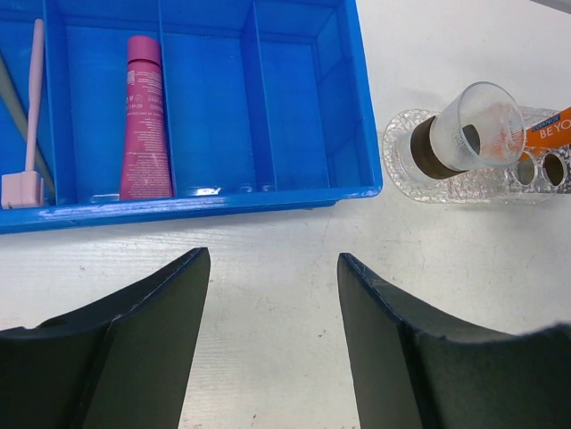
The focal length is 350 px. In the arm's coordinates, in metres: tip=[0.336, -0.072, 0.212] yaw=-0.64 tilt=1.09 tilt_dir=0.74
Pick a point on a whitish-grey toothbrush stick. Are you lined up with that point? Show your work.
Whitish-grey toothbrush stick: at (16, 121)
Spot straight below the gripper: (211, 270)
Error right in the picture ~ -0.168 m
Error up in the picture ~ 0.118 m
Picture right, in the arm's axes = (cos(yaw), sin(yaw)) = (cos(-0.64), sin(-0.64)) = (0.802, -0.597)
Picture up, in the arm's axes = (-sin(yaw), cos(yaw)) = (0.597, 0.802)
Move = error right * picture right + error up * picture up = -0.168 * (0.802, -0.597) + 0.118 * (0.597, 0.802) = (-0.064, 0.195) m
Target = tip + move = (0.336, -0.072) + (-0.064, 0.195) = (0.272, 0.123) m
Length of the move = sqrt((-0.064)**2 + 0.195**2) = 0.205 m
Lined up (within 0.02 m)? 0.205 >= 0.02, so no
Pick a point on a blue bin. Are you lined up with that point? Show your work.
Blue bin: at (294, 191)
Spot straight below the gripper: (211, 270)
Error right in the picture ~ 0.051 m
Error up in the picture ~ 0.060 m
Picture right, in the arm's axes = (cos(yaw), sin(yaw)) = (cos(-0.64), sin(-0.64)) = (0.802, -0.597)
Picture up, in the arm's axes = (-sin(yaw), cos(yaw)) = (0.597, 0.802)
Move = error right * picture right + error up * picture up = 0.051 * (0.802, -0.597) + 0.060 * (0.597, 0.802) = (0.077, 0.018) m
Target = tip + move = (0.336, -0.072) + (0.077, 0.018) = (0.413, -0.054) m
Length of the move = sqrt(0.077**2 + 0.018**2) = 0.079 m
Lined up (within 0.02 m)? 0.079 >= 0.02, so no
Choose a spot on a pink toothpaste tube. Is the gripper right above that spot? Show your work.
Pink toothpaste tube: at (144, 117)
Spot straight below the gripper: (211, 270)
Error right in the picture ~ -0.068 m
Error up in the picture ~ 0.129 m
Picture right, in the arm's axes = (cos(yaw), sin(yaw)) = (cos(-0.64), sin(-0.64)) = (0.802, -0.597)
Picture up, in the arm's axes = (-sin(yaw), cos(yaw)) = (0.597, 0.802)
Move = error right * picture right + error up * picture up = -0.068 * (0.802, -0.597) + 0.129 * (0.597, 0.802) = (0.022, 0.144) m
Target = tip + move = (0.336, -0.072) + (0.022, 0.144) = (0.358, 0.072) m
Length of the move = sqrt(0.022**2 + 0.144**2) = 0.146 m
Lined up (within 0.02 m)? 0.146 >= 0.02, so no
